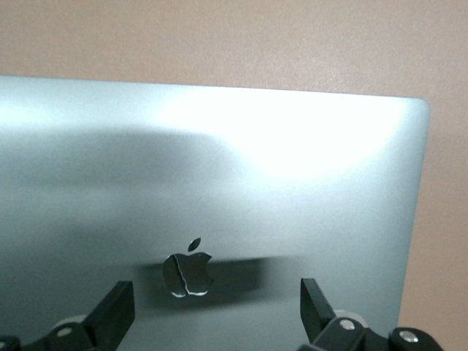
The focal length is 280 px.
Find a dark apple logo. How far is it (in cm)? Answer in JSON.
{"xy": [189, 266], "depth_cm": 17.3}
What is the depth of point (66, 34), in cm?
14.6
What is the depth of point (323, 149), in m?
0.17
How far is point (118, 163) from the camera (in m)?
0.16
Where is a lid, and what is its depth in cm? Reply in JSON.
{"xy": [219, 169], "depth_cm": 16.6}
